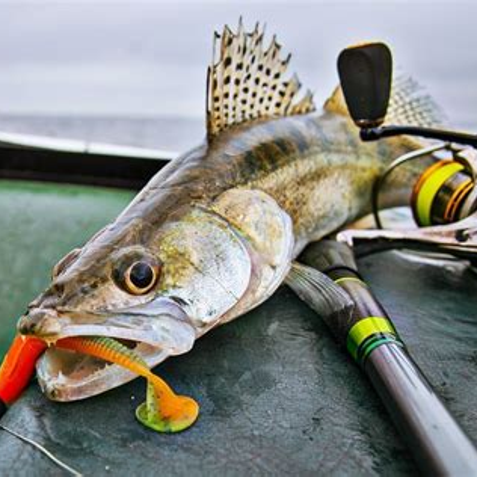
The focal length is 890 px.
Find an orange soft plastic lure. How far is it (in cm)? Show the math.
Pixel: (109, 350)
Edges: (6, 353), (198, 406)
Size in pixels = √((198 − 6)² + (406 − 353)²) = 199 px
True size ≈ 7.5 cm
Depth = focal length × true size / size in pixels = 890 × 7.5 / 199 = 33.5 cm
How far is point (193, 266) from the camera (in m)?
0.367
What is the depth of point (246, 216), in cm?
40.5
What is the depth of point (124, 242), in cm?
36.6
